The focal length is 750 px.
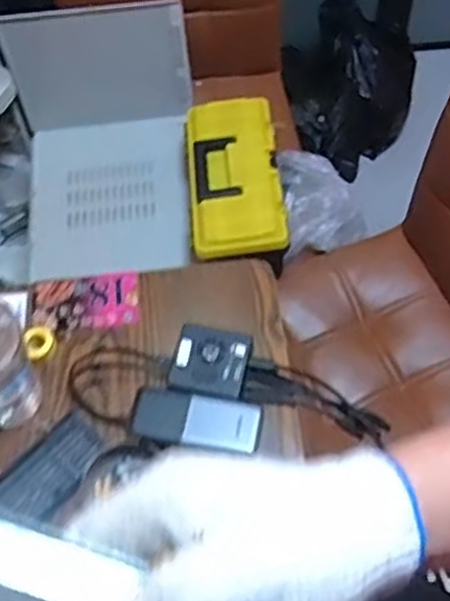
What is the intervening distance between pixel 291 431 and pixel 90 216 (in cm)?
64.1

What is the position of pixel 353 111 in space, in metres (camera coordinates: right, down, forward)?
(0.312, -0.458, 1.778)

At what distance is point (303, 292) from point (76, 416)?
504 mm

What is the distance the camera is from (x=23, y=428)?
812 mm

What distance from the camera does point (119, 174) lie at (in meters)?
1.345

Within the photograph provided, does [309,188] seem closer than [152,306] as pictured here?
No

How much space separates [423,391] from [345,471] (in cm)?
84.8

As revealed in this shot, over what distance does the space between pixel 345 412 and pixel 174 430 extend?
0.186 metres

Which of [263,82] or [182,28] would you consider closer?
[182,28]

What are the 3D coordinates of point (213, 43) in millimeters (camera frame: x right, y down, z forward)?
(-22, -474, 1352)

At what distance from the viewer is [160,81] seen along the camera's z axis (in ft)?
4.408

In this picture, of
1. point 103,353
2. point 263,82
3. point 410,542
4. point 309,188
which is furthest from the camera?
point 263,82

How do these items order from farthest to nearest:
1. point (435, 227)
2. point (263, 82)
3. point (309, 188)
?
point (263, 82), point (309, 188), point (435, 227)

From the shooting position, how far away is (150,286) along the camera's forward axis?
34.97 inches

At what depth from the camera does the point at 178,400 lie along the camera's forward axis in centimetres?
77.2

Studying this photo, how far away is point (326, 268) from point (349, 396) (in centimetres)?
21.6

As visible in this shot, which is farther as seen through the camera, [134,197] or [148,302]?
[134,197]

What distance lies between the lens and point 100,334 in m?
0.856

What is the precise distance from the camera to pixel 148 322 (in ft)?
2.821

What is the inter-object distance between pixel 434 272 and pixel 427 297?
0.165 ft

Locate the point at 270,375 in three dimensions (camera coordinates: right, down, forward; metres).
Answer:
(0.050, 0.080, 0.820)

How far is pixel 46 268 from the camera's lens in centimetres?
123.7

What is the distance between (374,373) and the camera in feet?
3.812
